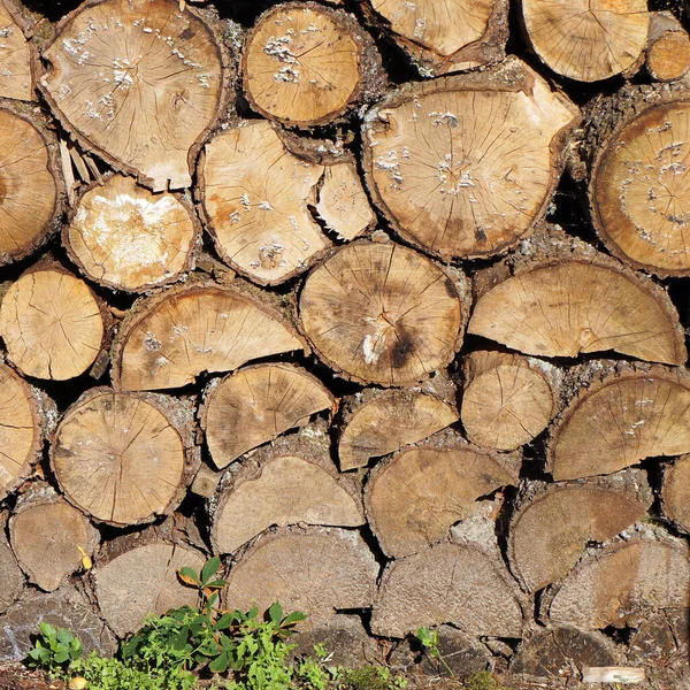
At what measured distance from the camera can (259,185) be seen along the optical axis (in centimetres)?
282

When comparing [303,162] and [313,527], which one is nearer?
[303,162]

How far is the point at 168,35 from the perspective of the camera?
274 centimetres

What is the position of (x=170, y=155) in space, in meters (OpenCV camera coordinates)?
(-0.64, -0.70, 2.84)

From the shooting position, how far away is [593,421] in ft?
10.1

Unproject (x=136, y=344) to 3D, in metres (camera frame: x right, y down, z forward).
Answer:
(-0.82, 0.00, 3.01)

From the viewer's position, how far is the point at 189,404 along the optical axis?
3217 mm

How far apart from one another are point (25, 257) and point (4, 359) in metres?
0.46

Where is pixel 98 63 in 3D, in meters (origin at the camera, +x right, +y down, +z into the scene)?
(-0.89, -1.01, 2.77)

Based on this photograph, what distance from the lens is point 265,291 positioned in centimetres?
300

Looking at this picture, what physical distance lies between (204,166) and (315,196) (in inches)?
16.5

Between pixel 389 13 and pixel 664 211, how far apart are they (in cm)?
121

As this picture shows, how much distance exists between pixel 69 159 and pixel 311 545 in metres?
1.87

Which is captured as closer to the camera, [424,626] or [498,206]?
[498,206]

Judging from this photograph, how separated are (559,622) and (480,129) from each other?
219 centimetres

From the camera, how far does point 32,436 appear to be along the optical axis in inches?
129

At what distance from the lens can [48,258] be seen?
3.12 meters

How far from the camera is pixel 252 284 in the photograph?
2.98 metres

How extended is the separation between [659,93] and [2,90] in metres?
2.40

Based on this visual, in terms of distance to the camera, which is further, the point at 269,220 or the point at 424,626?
the point at 424,626

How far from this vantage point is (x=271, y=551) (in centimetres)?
337
